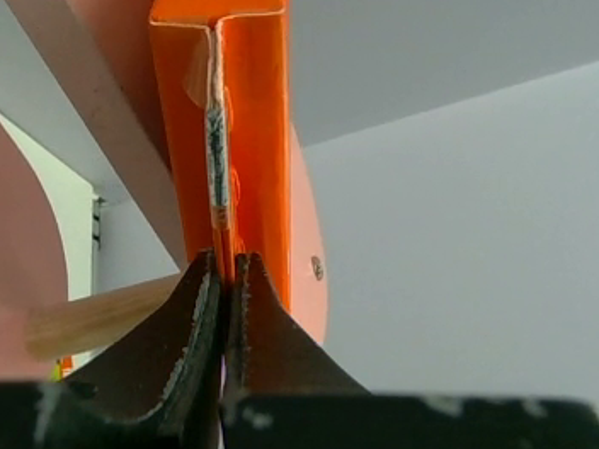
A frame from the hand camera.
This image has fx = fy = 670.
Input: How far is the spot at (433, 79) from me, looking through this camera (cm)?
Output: Seen from the camera, the spot at (433, 79) lies at a depth of 75.9 centimetres.
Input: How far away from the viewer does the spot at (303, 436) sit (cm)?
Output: In camera coordinates, the spot at (303, 436) has a depth of 3.3 centimetres.
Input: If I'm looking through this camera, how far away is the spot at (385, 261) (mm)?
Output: The distance between the lens and the spot at (385, 261) is 758 millimetres.
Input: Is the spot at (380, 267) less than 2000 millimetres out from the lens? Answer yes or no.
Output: yes
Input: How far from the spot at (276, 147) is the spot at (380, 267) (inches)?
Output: The Euclidean distance from the spot at (380, 267) to the spot at (276, 147) measures 25.0 inches.
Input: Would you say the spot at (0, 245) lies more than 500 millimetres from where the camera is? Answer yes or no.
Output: no
